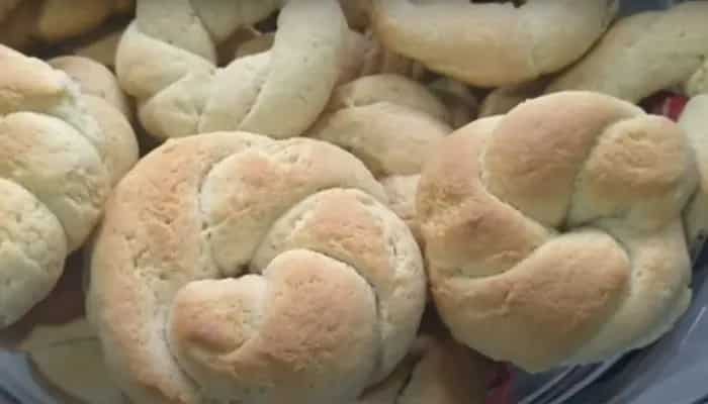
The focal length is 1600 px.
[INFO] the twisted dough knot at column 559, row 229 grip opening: 0.070 m
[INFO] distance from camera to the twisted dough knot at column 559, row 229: 0.377 m
